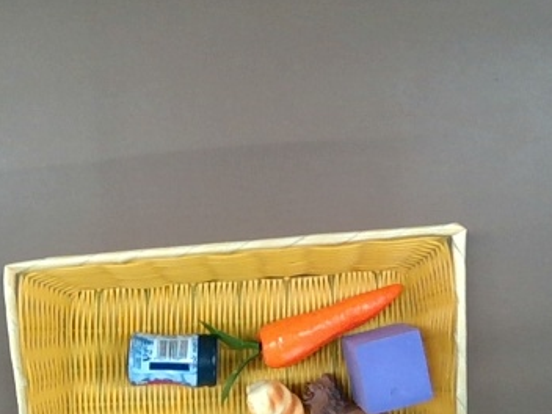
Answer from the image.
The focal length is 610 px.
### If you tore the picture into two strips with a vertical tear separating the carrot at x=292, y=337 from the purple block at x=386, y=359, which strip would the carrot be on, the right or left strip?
left

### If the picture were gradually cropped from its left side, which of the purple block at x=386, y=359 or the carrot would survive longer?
the purple block

